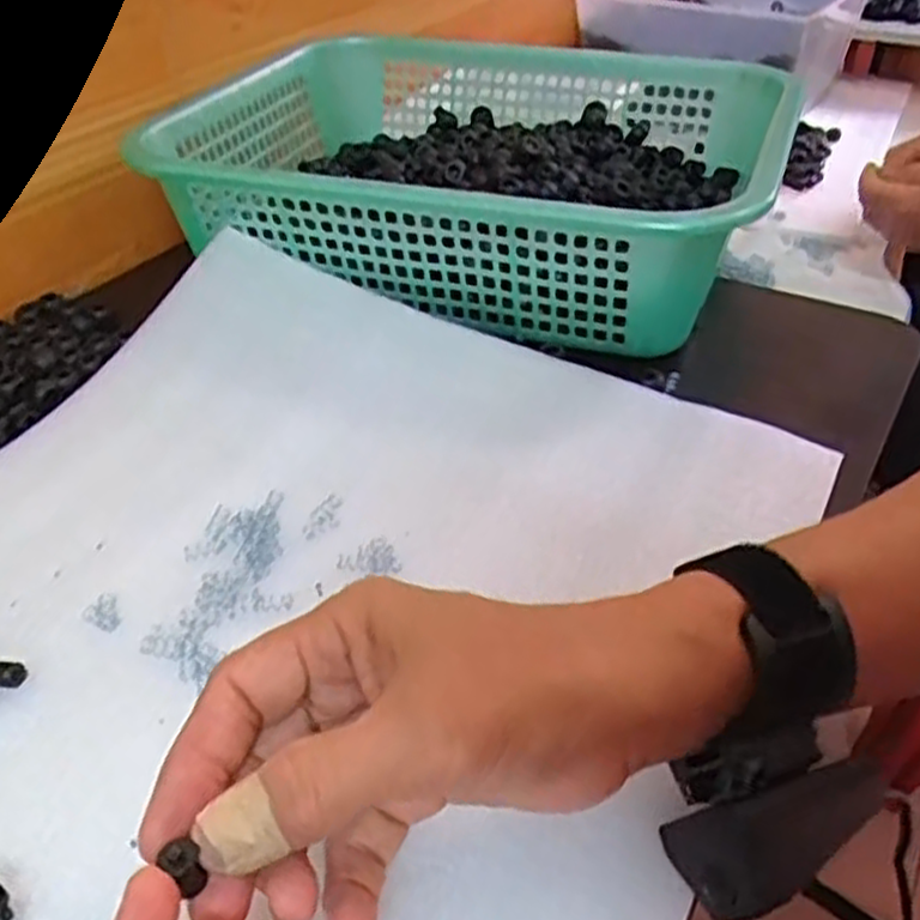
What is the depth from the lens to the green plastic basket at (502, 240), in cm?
59.2
